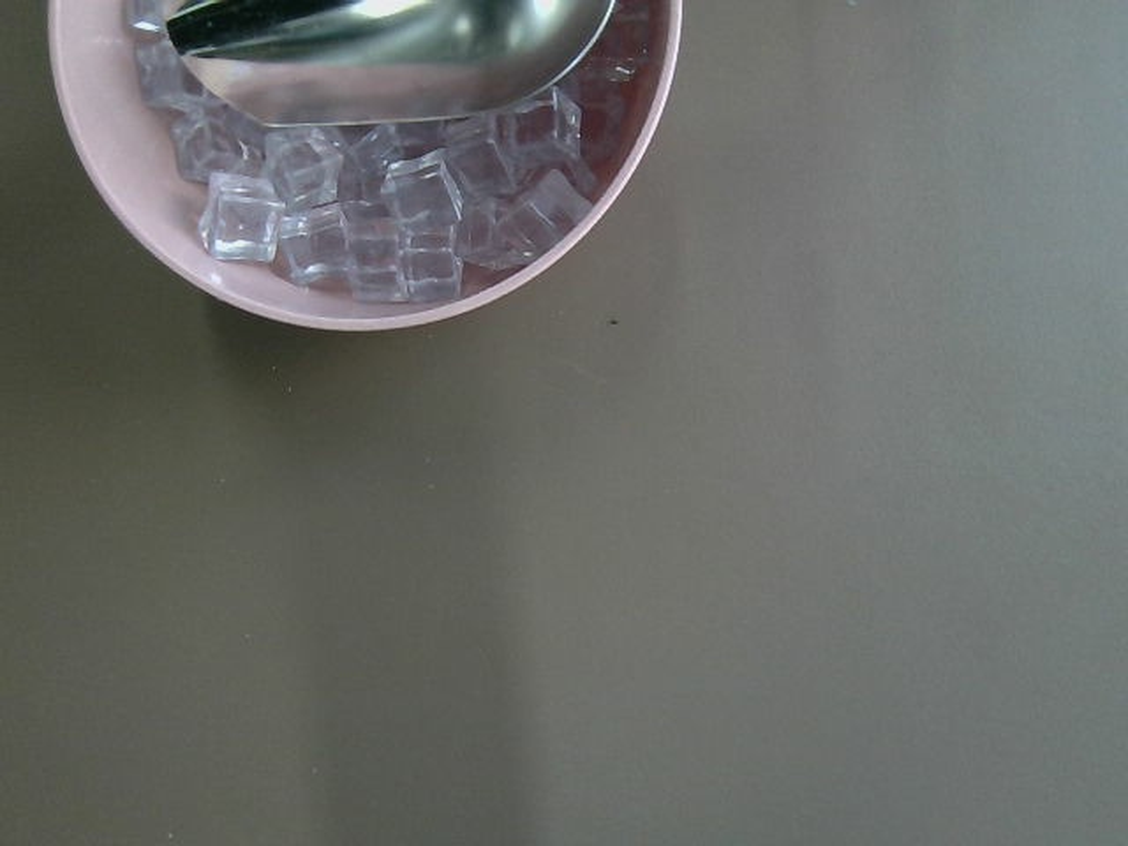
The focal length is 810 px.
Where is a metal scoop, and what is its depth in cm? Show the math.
Pixel: (404, 46)
Edges: (185, 63), (575, 63)
Apparent size = 575 - 185 = 390 px
Physical size ≈ 13.0 cm
Distance from the camera = focal length × physical size / apparent size = 810 × 13.0 / 390 = 27.0 cm
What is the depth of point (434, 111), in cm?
26.8
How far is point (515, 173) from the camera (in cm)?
28.6
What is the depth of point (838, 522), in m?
0.341
